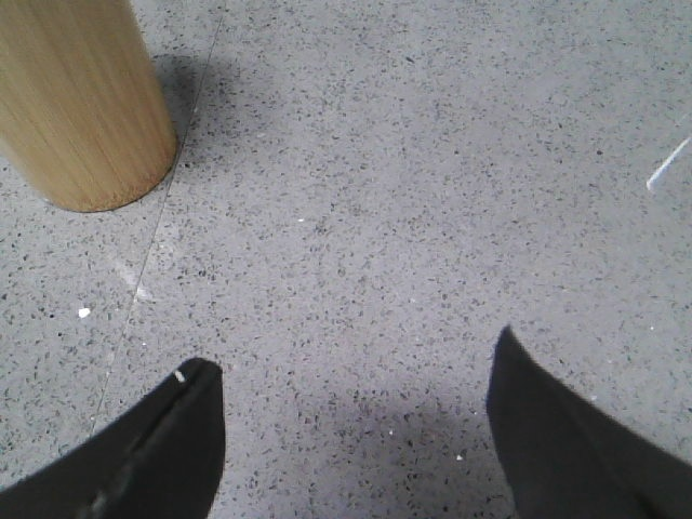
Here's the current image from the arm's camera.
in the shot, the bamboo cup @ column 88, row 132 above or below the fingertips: Above.
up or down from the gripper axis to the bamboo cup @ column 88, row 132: Up.
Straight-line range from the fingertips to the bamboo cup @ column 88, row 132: 18 centimeters.
